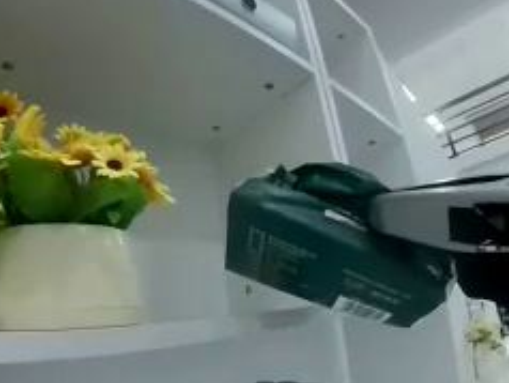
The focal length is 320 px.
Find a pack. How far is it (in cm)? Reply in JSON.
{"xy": [326, 244], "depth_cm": 20.0}
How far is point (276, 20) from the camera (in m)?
0.38
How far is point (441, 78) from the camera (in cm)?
433.4
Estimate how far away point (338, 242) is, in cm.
19.7
